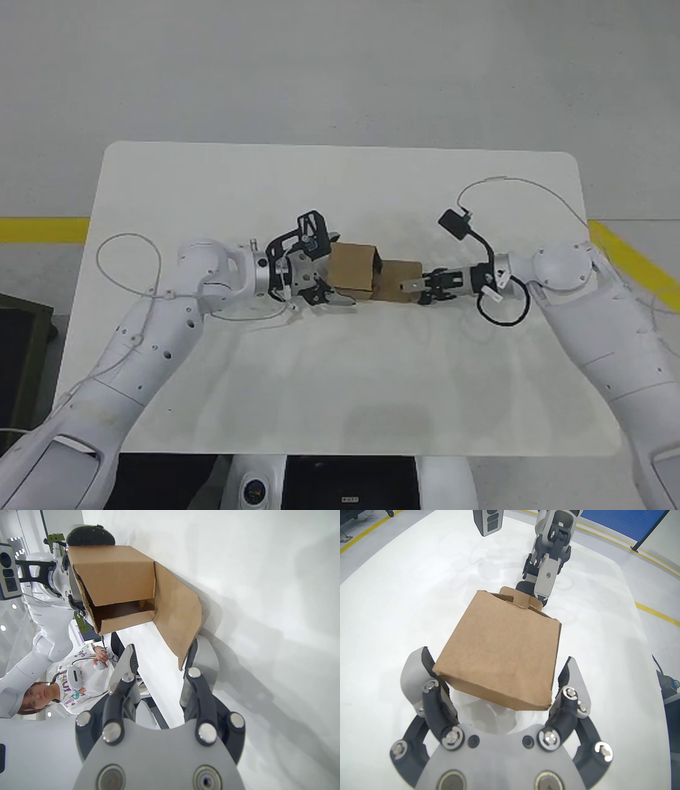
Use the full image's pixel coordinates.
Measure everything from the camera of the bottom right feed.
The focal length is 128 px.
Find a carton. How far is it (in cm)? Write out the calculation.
Position in the image: (502, 653)
Endpoints: (455, 628), (555, 664)
Size in pixels = √((555 - 455)² + (664 - 628)²) = 106 px
True size ≈ 8.0 cm
Depth = focal length × true size / size in pixels = 128 × 8.0 / 106 = 9.7 cm
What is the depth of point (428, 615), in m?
0.186
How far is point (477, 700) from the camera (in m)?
0.151
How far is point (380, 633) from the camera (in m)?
0.162
